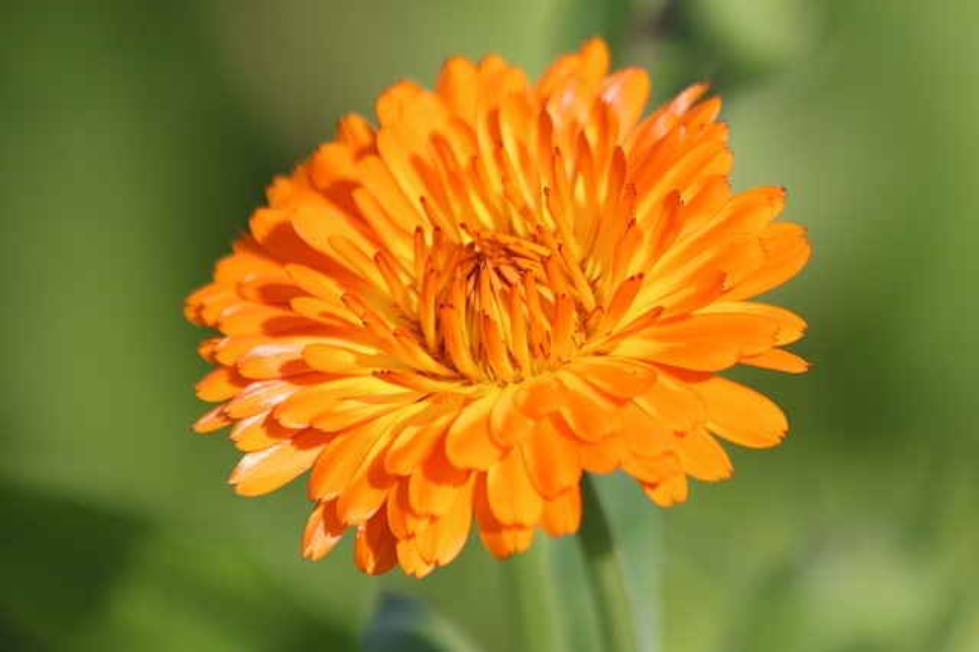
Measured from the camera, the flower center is 176 mm away.
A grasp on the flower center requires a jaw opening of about 17 mm.
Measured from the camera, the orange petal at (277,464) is 167 mm away.
